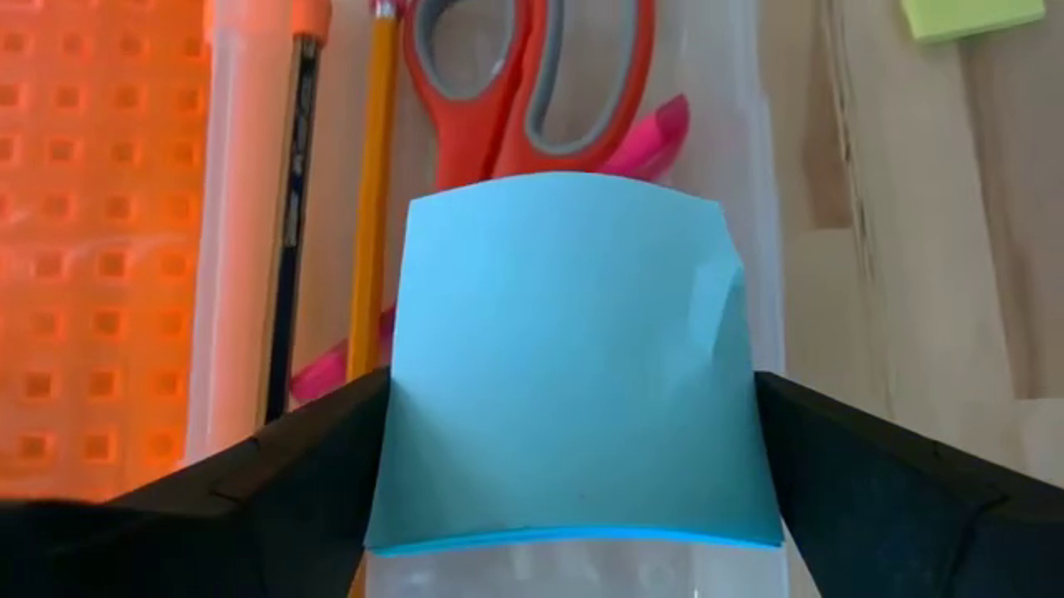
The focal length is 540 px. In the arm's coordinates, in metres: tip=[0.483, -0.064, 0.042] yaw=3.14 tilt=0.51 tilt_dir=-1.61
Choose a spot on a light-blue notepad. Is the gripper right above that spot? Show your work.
Light-blue notepad: at (574, 432)
Going straight down, the gripper lands at: (585, 398)
Error right in the picture ≈ -0.004 m
Error up in the picture ≈ -0.005 m
Picture right, in the arm's axes = (cos(yaw), sin(yaw)) = (cos(3.14), sin(3.14)) = (-1.000, 0.002)
Picture up, in the arm's axes = (-sin(yaw), cos(yaw)) = (-0.002, -1.000)
Move = error right × picture right + error up × picture up = -0.004 × (-1.000, 0.002) + (-0.005) × (-0.002, -1.000) = (0.004, 0.005) m
New position = tip + move = (0.483, -0.064) + (0.004, 0.005) = (0.487, -0.059) m
Length of the move = √(0.004² + 0.005²) = 0.006 m
Lined up (within 0.02 m)? 0.006 < 0.02, so yes
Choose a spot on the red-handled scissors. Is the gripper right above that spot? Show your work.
Red-handled scissors: at (489, 118)
Going straight down, the gripper lands at: (585, 398)
Error right in the picture ≈ -0.022 m
Error up in the picture ≈ 0.075 m
Picture right, in the arm's axes = (cos(yaw), sin(yaw)) = (cos(3.14), sin(3.14)) = (-1.000, 0.002)
Picture up, in the arm's axes = (-sin(yaw), cos(yaw)) = (-0.002, -1.000)
Move = error right × picture right + error up × picture up = -0.022 × (-1.000, 0.002) + 0.075 × (-0.002, -1.000) = (0.022, -0.075) m
New position = tip + move = (0.483, -0.064) + (0.022, -0.075) = (0.505, -0.139) m
Length of the move = √(0.022² + (-0.075)²) = 0.078 m
Lined up (within 0.02 m)? 0.078 ≥ 0.02, so no
